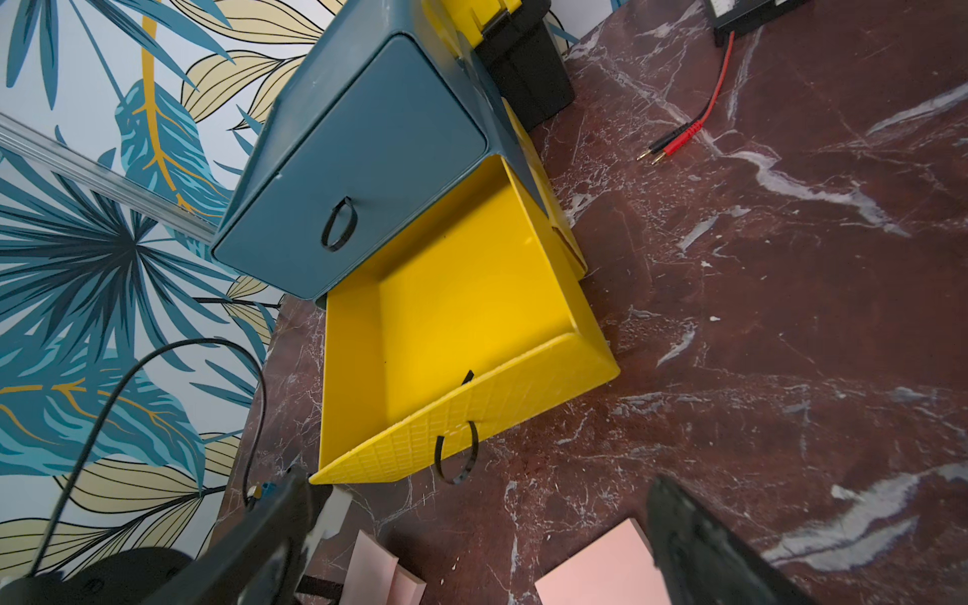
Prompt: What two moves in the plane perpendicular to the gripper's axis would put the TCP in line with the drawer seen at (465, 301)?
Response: 0.010 m left, 0.037 m down.

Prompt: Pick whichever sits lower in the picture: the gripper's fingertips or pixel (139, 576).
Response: Pixel (139, 576).

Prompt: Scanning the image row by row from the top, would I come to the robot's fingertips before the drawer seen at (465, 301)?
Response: No.

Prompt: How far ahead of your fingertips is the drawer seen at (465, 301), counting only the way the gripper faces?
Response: 0.181 m.

